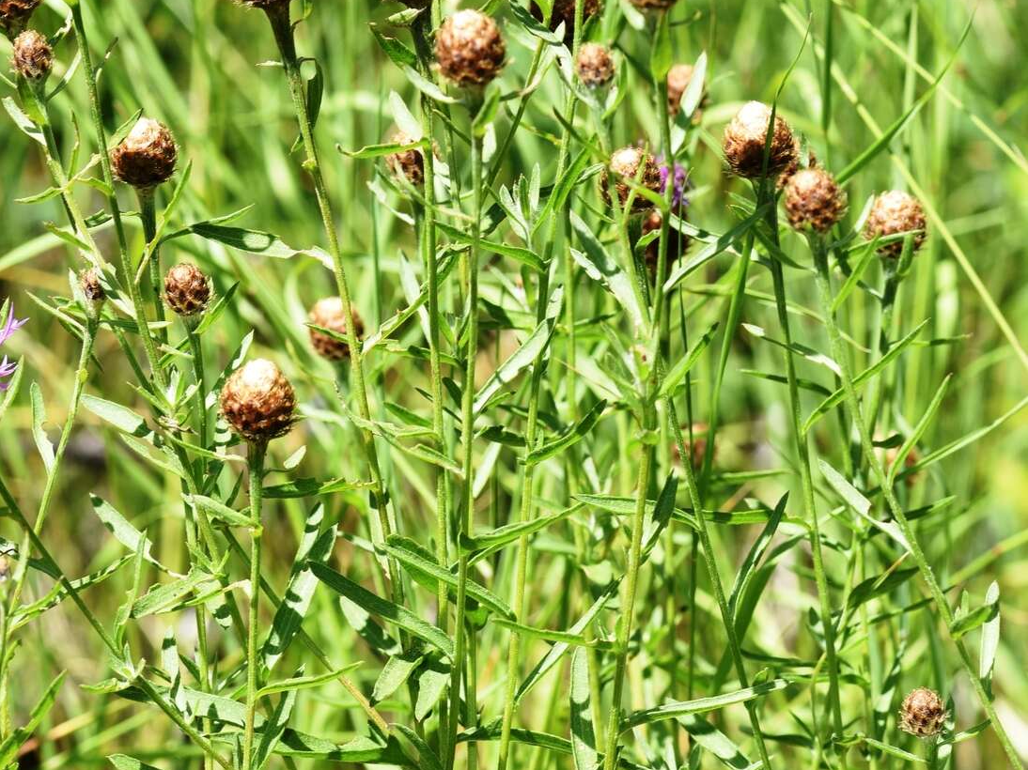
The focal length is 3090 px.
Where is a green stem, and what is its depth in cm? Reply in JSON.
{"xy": [345, 293], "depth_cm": 57.9}
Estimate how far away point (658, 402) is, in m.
0.603
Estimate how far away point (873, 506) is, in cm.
65.5
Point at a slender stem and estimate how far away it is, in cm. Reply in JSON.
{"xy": [466, 471], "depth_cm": 58.6}
